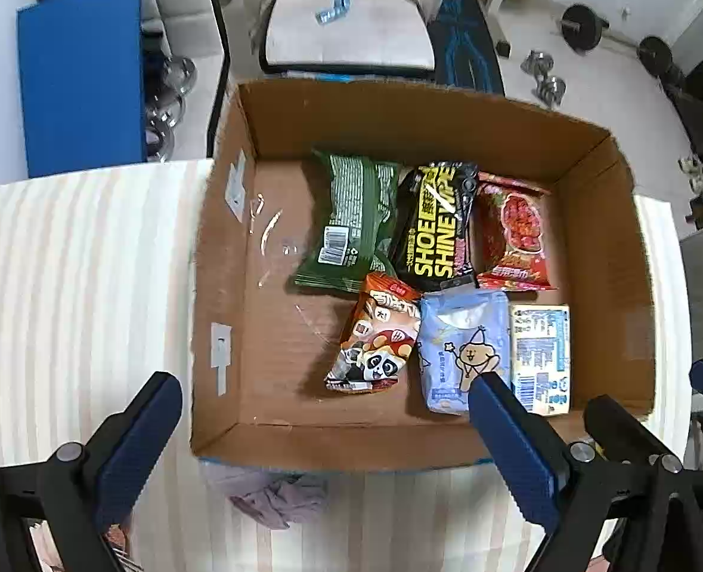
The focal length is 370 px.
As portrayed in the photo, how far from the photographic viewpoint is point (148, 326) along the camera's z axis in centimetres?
27.6

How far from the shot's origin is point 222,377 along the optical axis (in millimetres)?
221

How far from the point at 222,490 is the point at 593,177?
0.413 m

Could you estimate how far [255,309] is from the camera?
0.910ft

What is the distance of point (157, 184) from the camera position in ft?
0.988

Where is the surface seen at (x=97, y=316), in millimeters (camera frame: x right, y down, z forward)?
(-227, 30, 272)

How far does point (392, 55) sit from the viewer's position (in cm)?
71.8

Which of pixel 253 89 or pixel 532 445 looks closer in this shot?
pixel 532 445

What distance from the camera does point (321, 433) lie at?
9.69 inches

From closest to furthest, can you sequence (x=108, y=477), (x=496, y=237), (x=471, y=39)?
(x=108, y=477) → (x=496, y=237) → (x=471, y=39)

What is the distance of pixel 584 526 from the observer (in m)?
0.050

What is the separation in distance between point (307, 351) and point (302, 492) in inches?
4.56

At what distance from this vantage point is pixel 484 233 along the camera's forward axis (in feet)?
0.960

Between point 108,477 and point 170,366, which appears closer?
point 108,477

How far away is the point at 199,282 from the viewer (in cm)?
19.3

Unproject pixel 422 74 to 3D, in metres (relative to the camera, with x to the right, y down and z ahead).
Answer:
(0.175, -0.484, 0.741)

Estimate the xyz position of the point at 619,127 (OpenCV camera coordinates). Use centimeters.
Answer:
(133.3, -73.9, 130.8)

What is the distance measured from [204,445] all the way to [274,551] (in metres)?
0.148

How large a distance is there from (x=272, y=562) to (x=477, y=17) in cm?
164.5

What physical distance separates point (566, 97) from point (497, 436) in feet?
5.739

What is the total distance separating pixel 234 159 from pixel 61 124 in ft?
2.012

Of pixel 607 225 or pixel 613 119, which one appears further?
pixel 613 119

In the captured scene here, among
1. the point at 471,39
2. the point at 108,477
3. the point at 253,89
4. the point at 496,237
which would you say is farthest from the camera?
the point at 471,39
